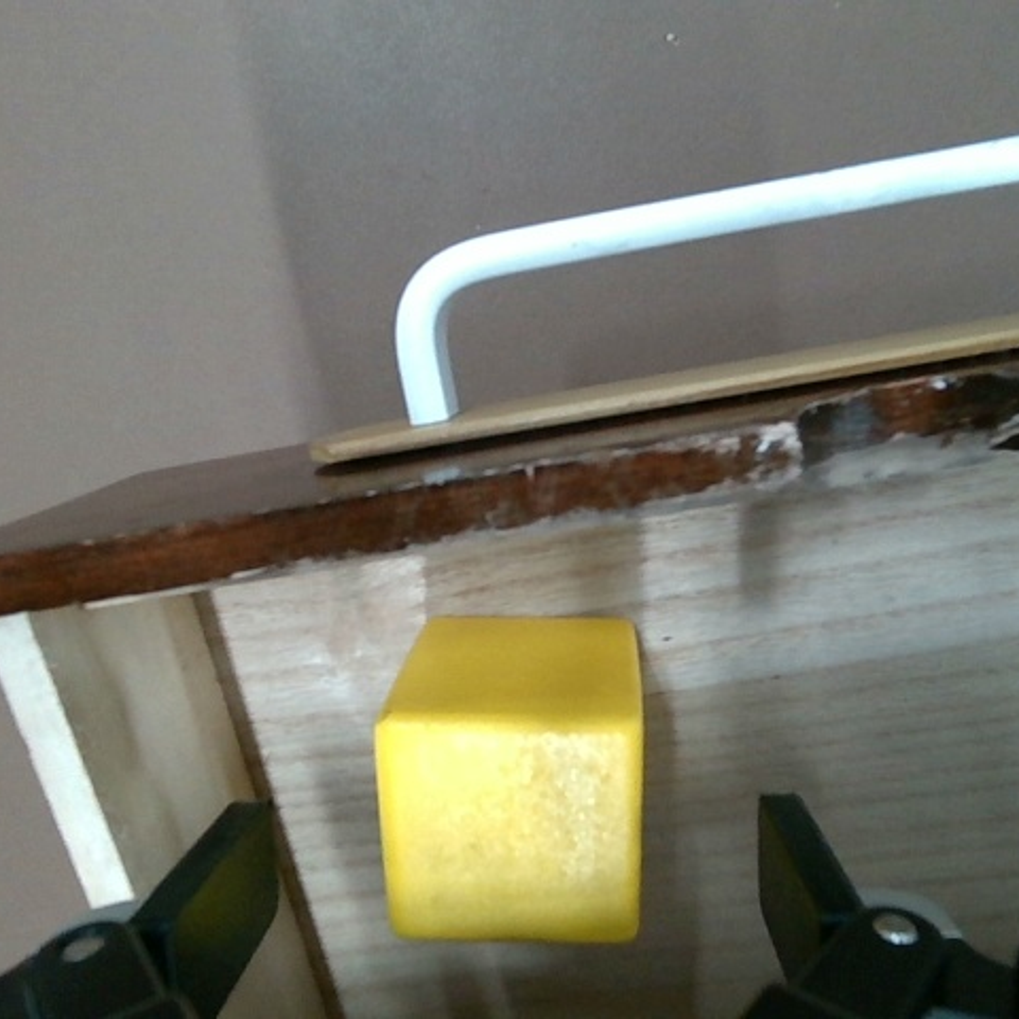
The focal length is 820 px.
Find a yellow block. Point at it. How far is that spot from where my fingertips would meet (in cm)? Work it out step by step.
Where the fingertips would meet: pixel (518, 812), depth ≈ 16.4 cm
Yellow block: pixel (508, 733), depth ≈ 14.5 cm
Ahead = object depth − fingertip depth = 14.5 − 16.4 = -1.9 cm
Right of the fingertips ≈ 0.0 cm
Down from the fingertips ≈ -2.1 cm
Distance = √(ahead² + right² + down²) = √((-1.9)² + 0.0² + (-2.1)²) = 2.8 cm
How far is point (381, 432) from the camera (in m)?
0.144
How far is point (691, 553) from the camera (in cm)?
18.5
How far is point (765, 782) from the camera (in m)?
0.202
